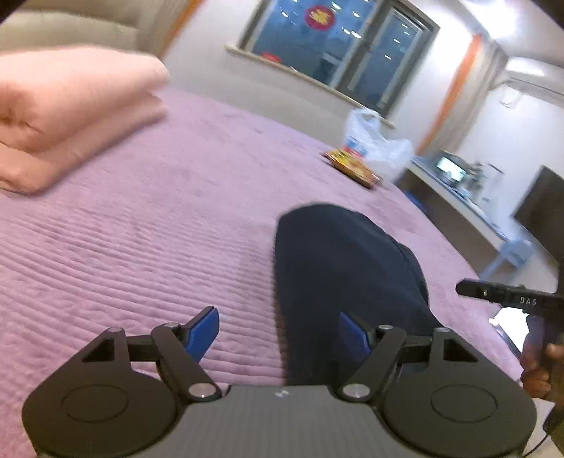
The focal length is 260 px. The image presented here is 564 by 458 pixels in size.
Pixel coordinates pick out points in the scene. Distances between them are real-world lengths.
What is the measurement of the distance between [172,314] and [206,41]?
7.574 feet

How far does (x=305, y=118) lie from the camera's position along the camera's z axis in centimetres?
212.5

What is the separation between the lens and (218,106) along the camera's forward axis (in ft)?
3.947

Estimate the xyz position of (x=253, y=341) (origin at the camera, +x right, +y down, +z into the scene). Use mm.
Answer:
(-29, 103, 267)

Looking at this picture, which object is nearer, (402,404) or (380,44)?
(402,404)

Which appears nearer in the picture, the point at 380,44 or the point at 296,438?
the point at 296,438

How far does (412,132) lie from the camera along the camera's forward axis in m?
2.223

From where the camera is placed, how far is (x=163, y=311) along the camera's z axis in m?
0.249

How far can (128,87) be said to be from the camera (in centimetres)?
43.5

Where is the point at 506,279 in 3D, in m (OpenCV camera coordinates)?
(1.706, 0.272, 1.443)

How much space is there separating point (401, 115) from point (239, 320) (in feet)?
8.462

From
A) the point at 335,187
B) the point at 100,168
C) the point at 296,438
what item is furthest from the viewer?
the point at 335,187

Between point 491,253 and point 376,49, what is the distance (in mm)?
2065

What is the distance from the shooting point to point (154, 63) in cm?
58.8

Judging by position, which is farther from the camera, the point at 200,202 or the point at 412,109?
the point at 412,109

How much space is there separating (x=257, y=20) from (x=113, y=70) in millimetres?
2006

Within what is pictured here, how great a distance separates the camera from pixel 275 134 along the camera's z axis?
112.3 cm

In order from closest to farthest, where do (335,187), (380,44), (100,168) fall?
(100,168), (335,187), (380,44)

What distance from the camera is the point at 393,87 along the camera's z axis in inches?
80.75

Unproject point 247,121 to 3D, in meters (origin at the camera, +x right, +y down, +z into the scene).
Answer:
(-0.151, -0.567, 1.129)

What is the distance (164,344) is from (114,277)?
221 millimetres

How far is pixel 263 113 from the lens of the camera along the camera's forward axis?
6.767 ft

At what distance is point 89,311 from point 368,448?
0.860 feet
